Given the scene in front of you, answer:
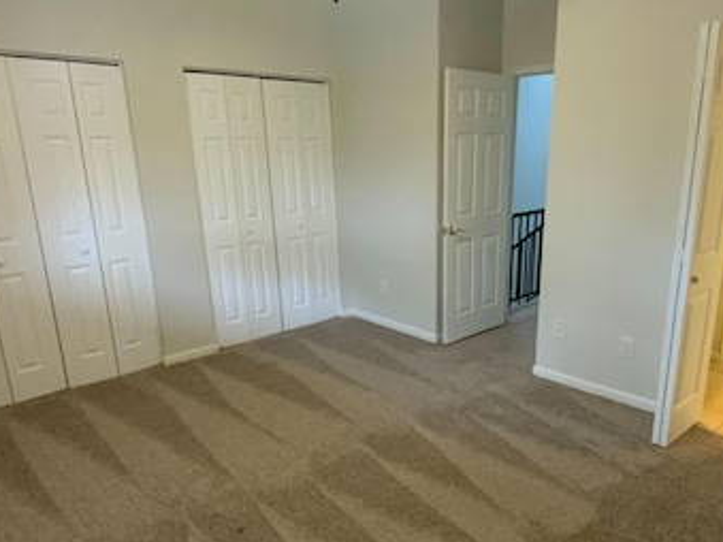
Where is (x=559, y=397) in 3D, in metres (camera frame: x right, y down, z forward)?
(1.20, 0.77, 3.13)

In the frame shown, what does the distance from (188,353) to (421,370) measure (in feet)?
5.55

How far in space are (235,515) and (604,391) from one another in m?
2.17

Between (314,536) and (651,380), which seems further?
(651,380)

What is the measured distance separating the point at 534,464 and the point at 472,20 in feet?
9.78

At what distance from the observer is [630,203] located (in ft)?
9.38

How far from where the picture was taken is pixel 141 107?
3.68 metres

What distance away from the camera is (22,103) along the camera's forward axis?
332 centimetres

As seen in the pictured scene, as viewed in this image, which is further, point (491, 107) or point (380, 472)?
point (491, 107)

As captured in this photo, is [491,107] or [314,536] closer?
[314,536]

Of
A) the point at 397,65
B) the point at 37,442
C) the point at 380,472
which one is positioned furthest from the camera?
the point at 397,65

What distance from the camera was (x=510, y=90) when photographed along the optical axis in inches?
162

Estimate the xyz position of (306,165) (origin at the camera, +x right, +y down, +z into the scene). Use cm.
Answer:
(-41, -82, 448)

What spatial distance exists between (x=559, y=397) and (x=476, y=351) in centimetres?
89

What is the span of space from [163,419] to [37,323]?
3.41 feet

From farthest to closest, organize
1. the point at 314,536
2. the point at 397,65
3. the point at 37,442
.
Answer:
the point at 397,65 > the point at 37,442 > the point at 314,536

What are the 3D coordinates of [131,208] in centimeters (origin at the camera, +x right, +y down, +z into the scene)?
(-146, -39, 374)

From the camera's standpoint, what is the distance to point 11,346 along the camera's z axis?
343 centimetres

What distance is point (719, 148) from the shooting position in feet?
7.77

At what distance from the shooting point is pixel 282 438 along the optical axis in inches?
113

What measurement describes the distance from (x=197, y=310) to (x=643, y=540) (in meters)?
3.18

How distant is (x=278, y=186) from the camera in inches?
172

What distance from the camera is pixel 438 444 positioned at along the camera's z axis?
8.86ft
